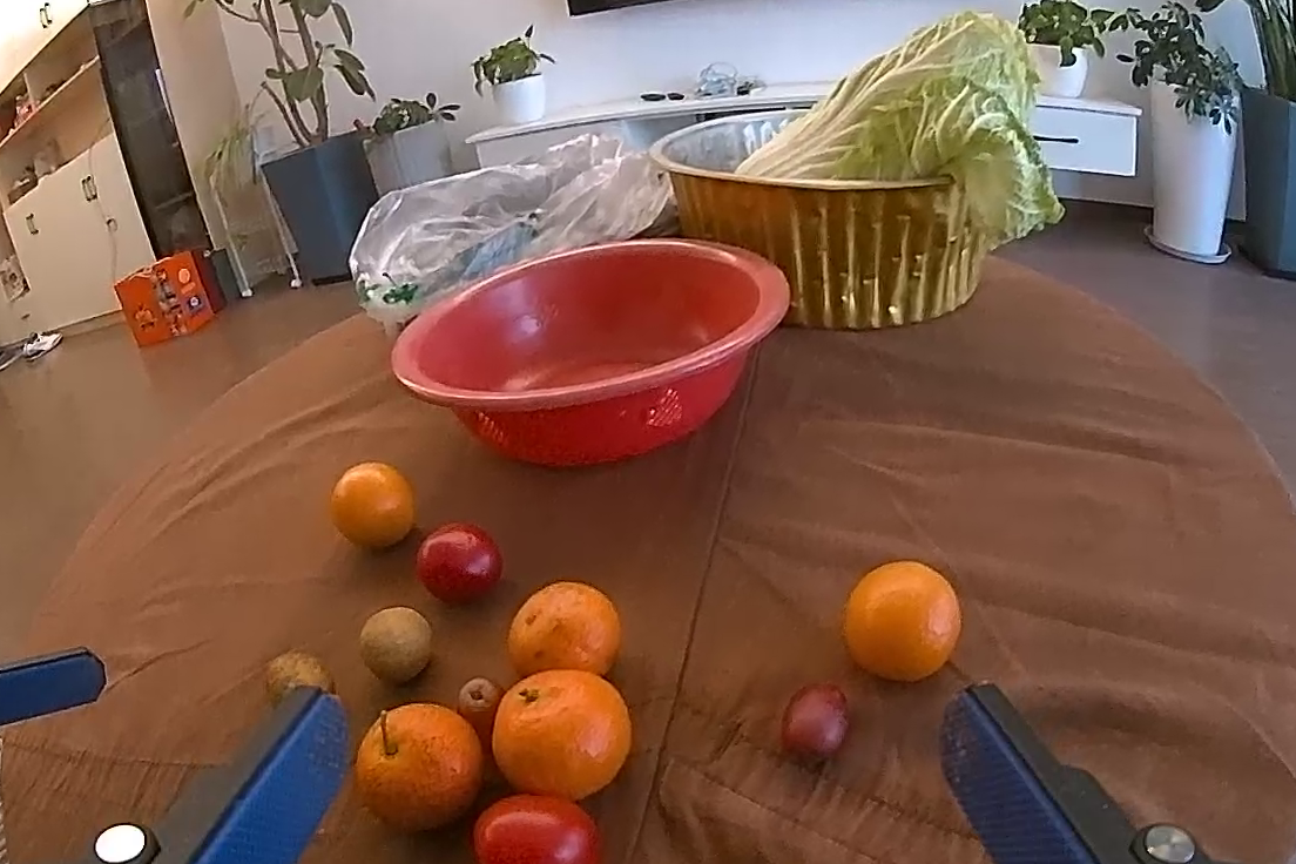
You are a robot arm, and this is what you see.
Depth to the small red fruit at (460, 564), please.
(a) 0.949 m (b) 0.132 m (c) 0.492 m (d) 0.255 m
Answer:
d
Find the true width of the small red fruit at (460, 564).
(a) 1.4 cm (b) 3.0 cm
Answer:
b
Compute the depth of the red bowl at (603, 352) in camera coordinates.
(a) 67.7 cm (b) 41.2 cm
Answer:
b
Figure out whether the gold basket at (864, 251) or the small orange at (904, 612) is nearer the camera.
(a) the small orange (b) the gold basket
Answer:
a
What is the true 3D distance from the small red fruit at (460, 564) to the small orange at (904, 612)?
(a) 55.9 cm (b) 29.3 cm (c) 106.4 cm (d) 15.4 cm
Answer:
d
